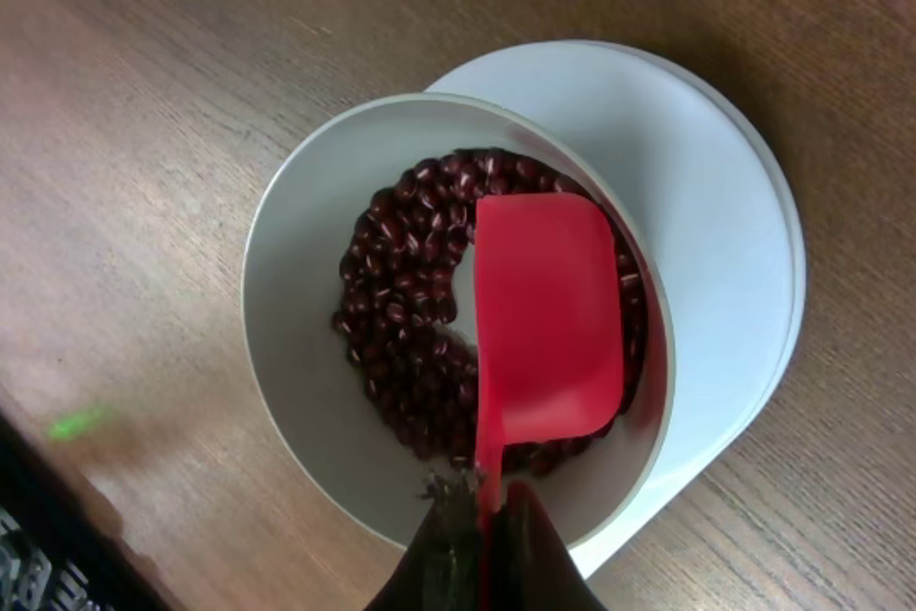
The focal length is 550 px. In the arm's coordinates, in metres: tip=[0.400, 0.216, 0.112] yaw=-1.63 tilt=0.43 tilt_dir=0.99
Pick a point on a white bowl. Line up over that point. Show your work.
White bowl: pixel (397, 129)
Where the gripper would land: (618, 333)
Offset right in the picture ≈ -0.048 m
Offset up in the picture ≈ 0.067 m
Picture right, in the arm's axes = (cos(yaw), sin(yaw)) = (cos(-1.63), sin(-1.63)) = (-0.059, -0.998)
Picture up, in the arm's axes = (-sin(yaw), cos(yaw)) = (0.998, -0.059)
Move = offset right · picture right + offset up · picture up = -0.048 · (-0.059, -0.998) + 0.067 · (0.998, -0.059) = (0.070, 0.044) m
Target = tip + move = (0.400, 0.216) + (0.070, 0.044) = (0.470, 0.260) m
Length of the move = √(0.070² + 0.044²) = 0.083 m
Lined up to begin with (within 0.02 m)? 0.083 ≥ 0.02, so no
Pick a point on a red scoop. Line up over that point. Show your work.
Red scoop: pixel (548, 333)
Where the gripper would land: (618, 333)
Offset right in the picture ≈ 0.001 m
Offset up in the picture ≈ 0.024 m
Picture right, in the arm's axes = (cos(yaw), sin(yaw)) = (cos(-1.63), sin(-1.63)) = (-0.059, -0.998)
Picture up, in the arm's axes = (-sin(yaw), cos(yaw)) = (0.998, -0.059)
Move = offset right · picture right + offset up · picture up = 0.001 · (-0.059, -0.998) + 0.024 · (0.998, -0.059) = (0.024, -0.002) m
Target = tip + move = (0.400, 0.216) + (0.024, -0.002) = (0.424, 0.214) m
Length of the move = √(0.024² + (-0.002)²) = 0.024 m
Lined up to begin with (within 0.02 m)? 0.024 ≥ 0.02, so no
